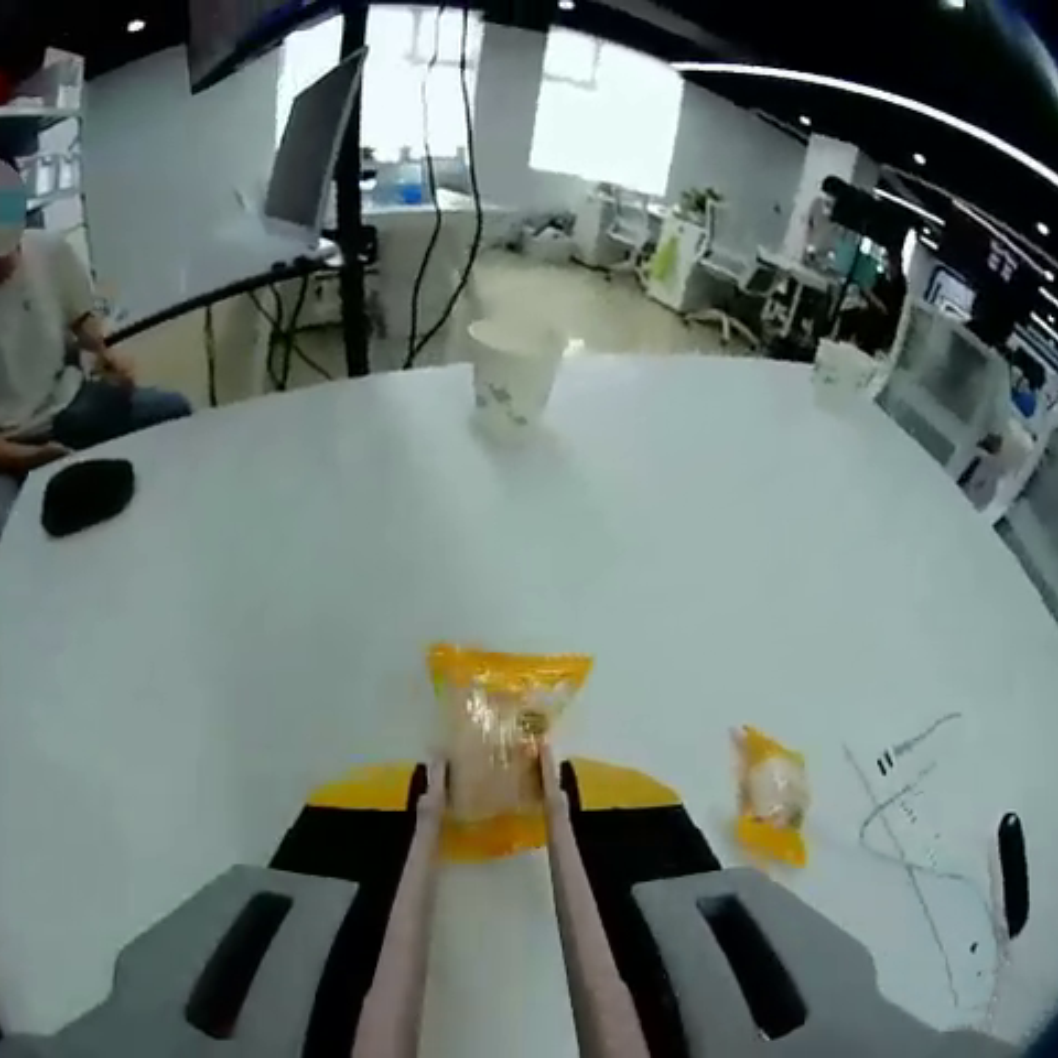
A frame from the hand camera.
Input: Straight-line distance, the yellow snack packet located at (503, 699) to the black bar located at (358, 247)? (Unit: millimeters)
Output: around 618 mm
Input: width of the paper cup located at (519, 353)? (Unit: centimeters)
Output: around 5.9 cm
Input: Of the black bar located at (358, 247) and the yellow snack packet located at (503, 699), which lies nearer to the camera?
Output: the yellow snack packet
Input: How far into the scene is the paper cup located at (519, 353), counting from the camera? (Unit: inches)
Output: around 12.2 in
